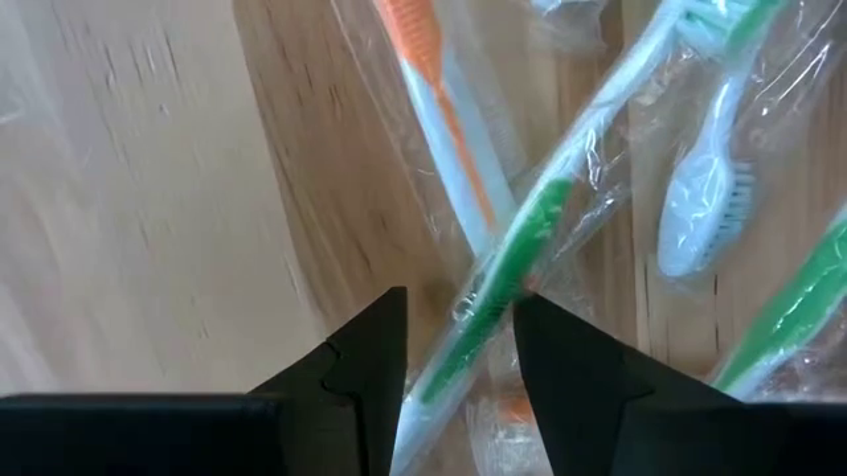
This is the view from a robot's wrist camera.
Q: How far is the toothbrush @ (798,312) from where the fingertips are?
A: Approximately 3.3 in.
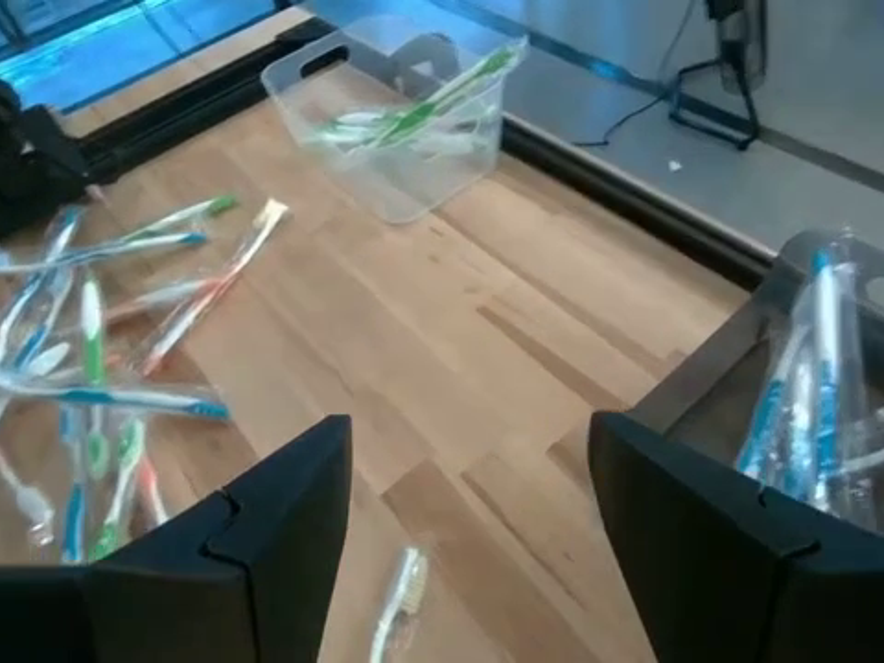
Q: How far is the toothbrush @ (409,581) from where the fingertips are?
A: Approximately 9.4 in.
